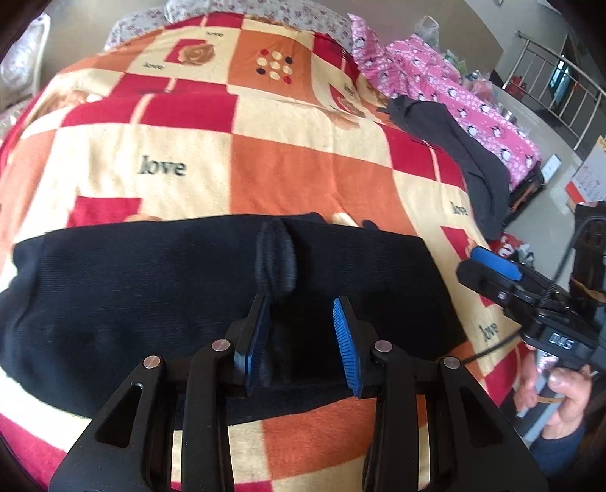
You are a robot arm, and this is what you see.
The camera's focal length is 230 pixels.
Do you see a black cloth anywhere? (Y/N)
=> Y
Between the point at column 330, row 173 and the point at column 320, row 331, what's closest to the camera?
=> The point at column 320, row 331
